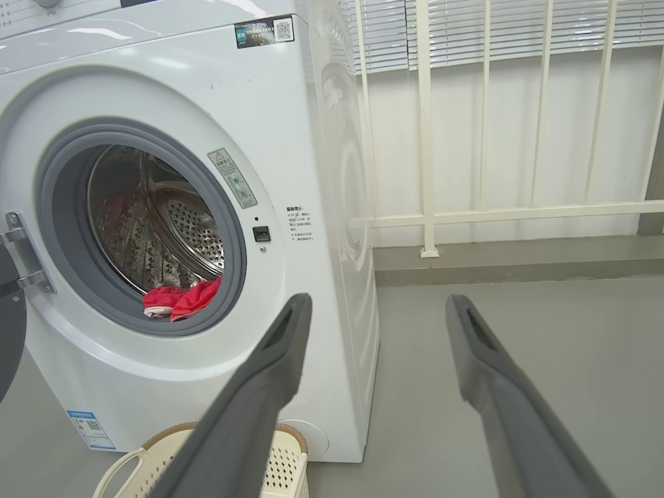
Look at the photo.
Q: How far from the camera would you say the point at 45,258 is?
A: Approximately 55.3 centimetres
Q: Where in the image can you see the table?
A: No table in this image
Q: Report the depth value at the low kerb at 582,256.
A: Approximately 103.9 centimetres
